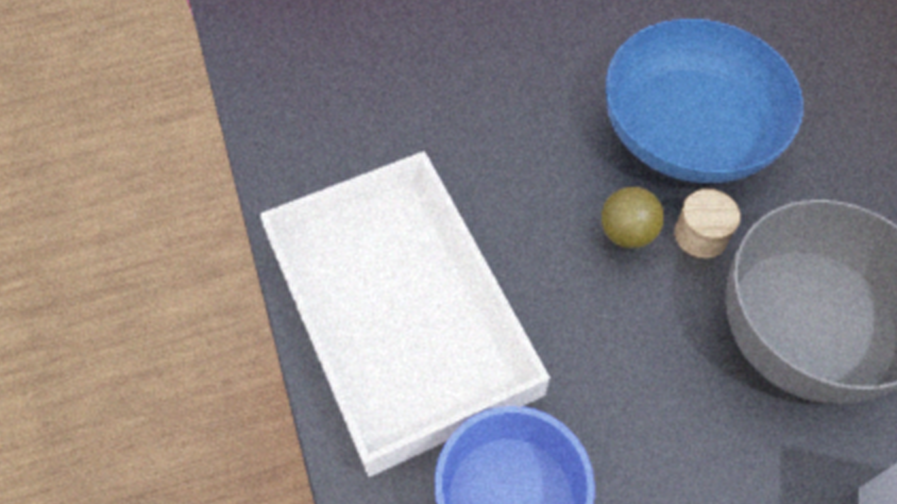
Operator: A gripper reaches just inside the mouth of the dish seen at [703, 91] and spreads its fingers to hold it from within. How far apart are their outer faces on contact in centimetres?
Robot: 14 cm
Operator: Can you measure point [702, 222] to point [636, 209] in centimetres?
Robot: 5 cm
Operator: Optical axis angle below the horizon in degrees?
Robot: 61 deg
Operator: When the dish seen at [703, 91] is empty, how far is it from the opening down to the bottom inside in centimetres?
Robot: 4 cm
